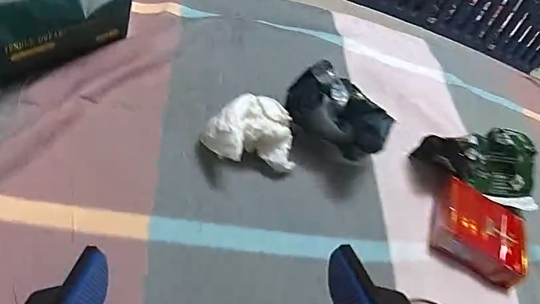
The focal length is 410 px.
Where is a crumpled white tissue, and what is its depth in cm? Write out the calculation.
Location: (251, 133)
Opposite edges: (209, 119), (292, 139)
Size in the image = sqrt((292 - 209)**2 + (139 - 119)**2) = 85 px
Actual size ~ 5.4 cm
Distance = focal length * actual size / size in the image = 410 * 5.4 / 85 = 26.0 cm
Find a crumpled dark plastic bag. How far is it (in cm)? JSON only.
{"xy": [337, 108], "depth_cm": 25.2}
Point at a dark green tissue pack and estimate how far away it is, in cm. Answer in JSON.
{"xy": [13, 12], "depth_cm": 21.6}
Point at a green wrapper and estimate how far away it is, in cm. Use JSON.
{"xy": [492, 158], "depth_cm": 28.4}
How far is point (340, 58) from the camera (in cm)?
35.1
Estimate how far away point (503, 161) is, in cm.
28.3
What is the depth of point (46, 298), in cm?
8.7
